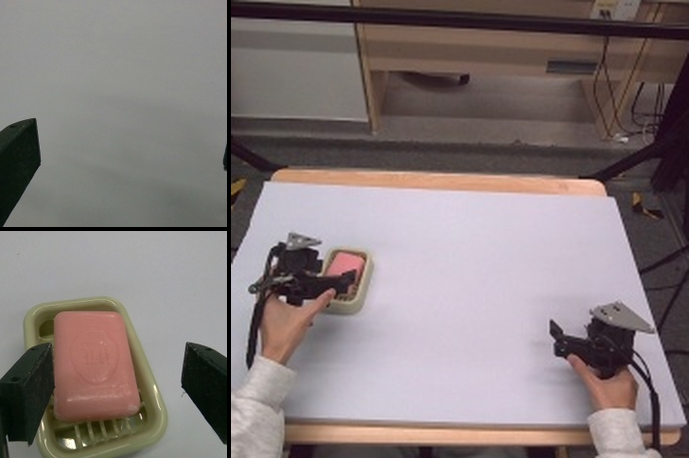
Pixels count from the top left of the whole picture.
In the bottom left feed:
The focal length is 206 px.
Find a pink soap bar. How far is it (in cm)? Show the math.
Location: (95, 362)
Opposite edges: (95, 312), (97, 420)
Size in pixels = sqrt((97 - 95)**2 + (420 - 312)**2) = 108 px
True size ~ 7.4 cm
Distance = focal length * true size / size in pixels = 206 * 7.4 / 108 = 14.1 cm
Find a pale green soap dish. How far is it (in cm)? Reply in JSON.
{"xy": [153, 387], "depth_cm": 14.3}
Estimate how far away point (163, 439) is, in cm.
15.6
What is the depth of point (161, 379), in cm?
18.0
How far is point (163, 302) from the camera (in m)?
0.226
